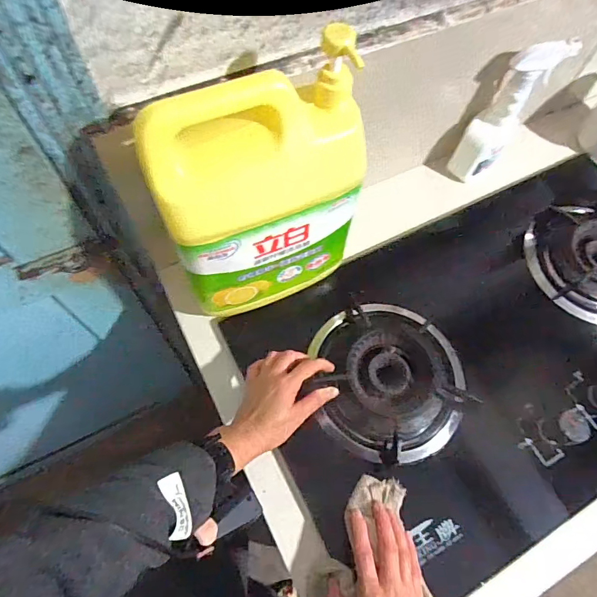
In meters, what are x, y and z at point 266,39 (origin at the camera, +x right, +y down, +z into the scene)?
(-0.035, -0.282, 0.457)

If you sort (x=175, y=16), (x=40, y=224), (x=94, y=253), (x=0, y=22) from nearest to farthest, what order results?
(x=0, y=22) → (x=175, y=16) → (x=40, y=224) → (x=94, y=253)

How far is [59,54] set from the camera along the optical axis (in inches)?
14.47

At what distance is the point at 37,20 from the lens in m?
0.341

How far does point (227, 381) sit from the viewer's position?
23.22 inches

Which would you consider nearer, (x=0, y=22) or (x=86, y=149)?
(x=0, y=22)

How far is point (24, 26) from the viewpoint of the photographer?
1.117 ft

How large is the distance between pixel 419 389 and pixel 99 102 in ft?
1.654

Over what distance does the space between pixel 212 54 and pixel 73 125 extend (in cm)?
16.0

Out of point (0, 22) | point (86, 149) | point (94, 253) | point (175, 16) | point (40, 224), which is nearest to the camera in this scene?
point (0, 22)

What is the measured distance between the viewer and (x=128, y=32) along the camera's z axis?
38.6 cm

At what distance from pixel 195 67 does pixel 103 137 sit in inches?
4.85

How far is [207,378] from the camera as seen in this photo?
0.588m

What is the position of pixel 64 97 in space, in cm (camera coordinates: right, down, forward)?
(-22.1, -19.0, 39.6)

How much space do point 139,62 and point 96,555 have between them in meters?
0.429

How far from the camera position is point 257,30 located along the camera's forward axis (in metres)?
0.445

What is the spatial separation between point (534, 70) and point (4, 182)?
76.9cm

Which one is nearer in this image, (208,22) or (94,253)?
(208,22)

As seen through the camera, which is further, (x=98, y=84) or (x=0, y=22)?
(x=98, y=84)

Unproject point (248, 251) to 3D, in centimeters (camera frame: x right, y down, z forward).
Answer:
(-5.5, -5.3, 46.8)

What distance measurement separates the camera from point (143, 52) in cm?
40.6

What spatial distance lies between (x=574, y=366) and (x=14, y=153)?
77.7 centimetres

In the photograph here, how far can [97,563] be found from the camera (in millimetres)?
294
